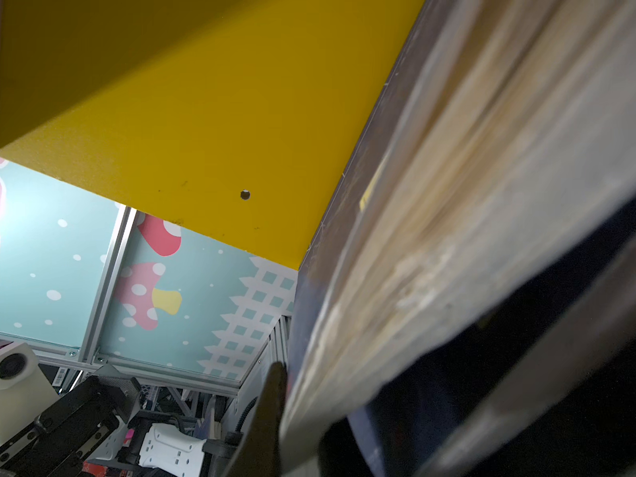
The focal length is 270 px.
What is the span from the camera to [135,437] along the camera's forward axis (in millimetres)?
520

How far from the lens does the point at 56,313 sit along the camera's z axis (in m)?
0.583

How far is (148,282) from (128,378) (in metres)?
0.377

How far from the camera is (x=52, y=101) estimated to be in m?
0.120

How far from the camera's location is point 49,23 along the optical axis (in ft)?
0.353

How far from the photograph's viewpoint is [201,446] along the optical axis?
450 mm

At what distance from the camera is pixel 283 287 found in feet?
2.244

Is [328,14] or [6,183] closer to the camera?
[328,14]

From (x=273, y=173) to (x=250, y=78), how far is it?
4.9 cm

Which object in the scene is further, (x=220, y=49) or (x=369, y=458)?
(x=220, y=49)

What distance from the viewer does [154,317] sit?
644 millimetres

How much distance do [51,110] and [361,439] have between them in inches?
7.86

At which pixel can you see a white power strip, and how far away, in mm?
[168,450], 483 mm

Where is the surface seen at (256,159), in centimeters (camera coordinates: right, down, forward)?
(-3.7, -4.4, 15.5)

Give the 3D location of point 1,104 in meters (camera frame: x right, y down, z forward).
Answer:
(-0.153, -0.061, 0.116)

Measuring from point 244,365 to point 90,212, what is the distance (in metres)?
0.546

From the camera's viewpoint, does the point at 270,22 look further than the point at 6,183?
No

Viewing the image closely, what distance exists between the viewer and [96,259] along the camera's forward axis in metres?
0.545
